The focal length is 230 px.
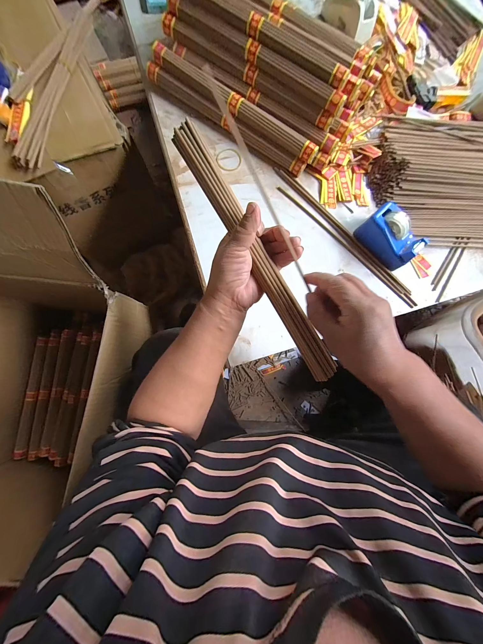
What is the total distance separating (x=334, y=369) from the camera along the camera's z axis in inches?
10.52

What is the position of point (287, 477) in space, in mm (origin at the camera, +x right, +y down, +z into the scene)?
(43, 143, 212)

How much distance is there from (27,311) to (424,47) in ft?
3.599

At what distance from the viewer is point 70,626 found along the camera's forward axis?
0.110m

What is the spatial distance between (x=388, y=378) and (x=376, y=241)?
0.276 metres

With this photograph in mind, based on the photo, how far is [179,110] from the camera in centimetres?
41.7

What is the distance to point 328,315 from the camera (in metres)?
0.222

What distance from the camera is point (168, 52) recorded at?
38.0 centimetres

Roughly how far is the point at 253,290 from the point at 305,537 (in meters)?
0.218

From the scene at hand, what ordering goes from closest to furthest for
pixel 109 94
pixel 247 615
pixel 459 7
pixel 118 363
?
pixel 247 615 < pixel 118 363 < pixel 459 7 < pixel 109 94

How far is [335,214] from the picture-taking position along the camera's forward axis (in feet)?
1.373

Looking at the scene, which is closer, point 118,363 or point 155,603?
point 155,603

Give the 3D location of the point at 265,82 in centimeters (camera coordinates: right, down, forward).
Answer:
(4.0, -39.1, 37.4)

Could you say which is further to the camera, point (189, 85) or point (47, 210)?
point (189, 85)

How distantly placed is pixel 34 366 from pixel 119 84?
977mm

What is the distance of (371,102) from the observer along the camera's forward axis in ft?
1.486

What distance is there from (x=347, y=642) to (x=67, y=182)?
68.9cm

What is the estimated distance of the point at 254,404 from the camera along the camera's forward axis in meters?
0.775

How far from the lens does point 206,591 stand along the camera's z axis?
128mm

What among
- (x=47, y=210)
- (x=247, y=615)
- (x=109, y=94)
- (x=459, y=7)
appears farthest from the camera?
(x=109, y=94)

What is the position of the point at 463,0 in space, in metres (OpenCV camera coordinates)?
(0.508, -0.738, 0.528)

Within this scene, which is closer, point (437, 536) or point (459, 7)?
point (437, 536)

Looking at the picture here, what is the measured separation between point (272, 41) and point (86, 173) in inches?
15.70
